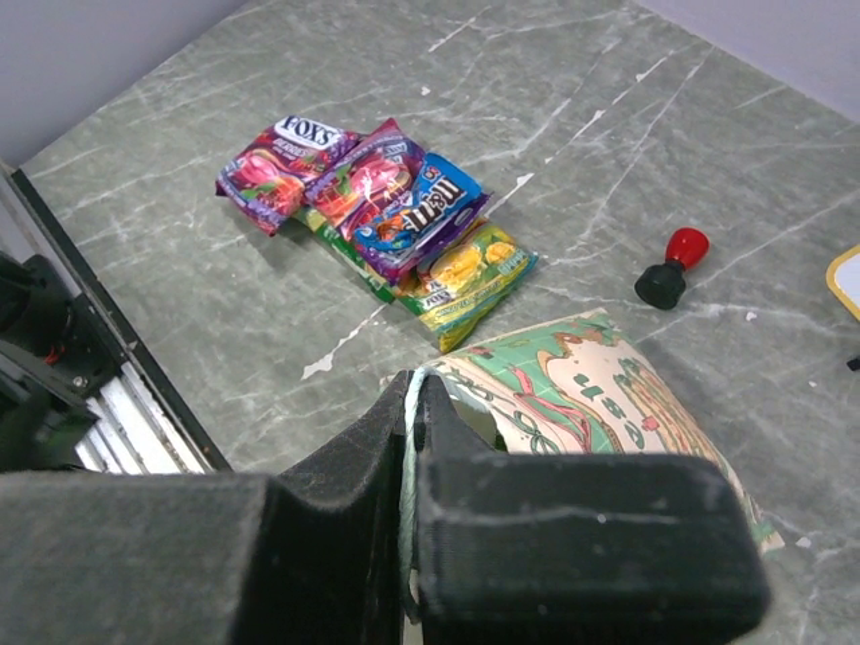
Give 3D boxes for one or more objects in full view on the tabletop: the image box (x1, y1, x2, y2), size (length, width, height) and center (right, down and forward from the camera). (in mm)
- yellow snack bag: [395, 219, 536, 353]; [123, 75, 38]; [36, -39, 516] mm

